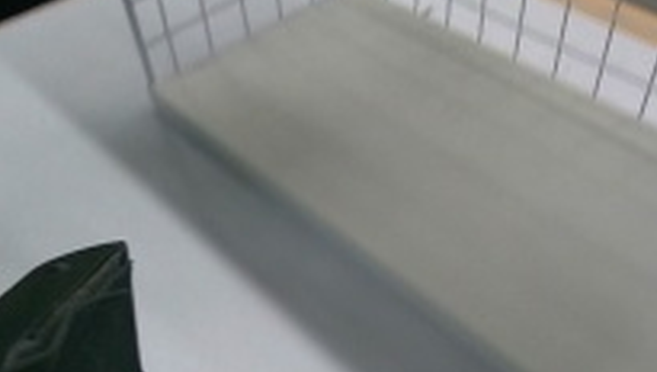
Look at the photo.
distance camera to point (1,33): 464 millimeters
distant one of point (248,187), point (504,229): point (248,187)
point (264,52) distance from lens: 402 millimeters
